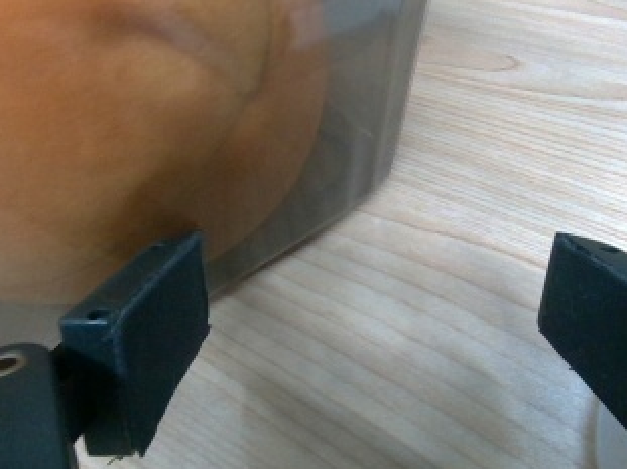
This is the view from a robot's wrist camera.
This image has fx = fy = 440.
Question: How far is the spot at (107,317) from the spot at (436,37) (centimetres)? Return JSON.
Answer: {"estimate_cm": 19.2}

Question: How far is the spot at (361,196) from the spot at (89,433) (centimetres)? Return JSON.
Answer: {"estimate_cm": 10.3}

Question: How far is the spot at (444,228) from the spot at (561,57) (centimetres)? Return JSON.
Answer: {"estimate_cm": 10.8}

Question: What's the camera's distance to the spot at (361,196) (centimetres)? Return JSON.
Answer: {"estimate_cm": 14.6}

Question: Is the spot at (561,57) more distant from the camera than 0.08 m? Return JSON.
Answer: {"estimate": true}

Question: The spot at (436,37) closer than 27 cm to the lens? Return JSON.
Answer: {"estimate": true}

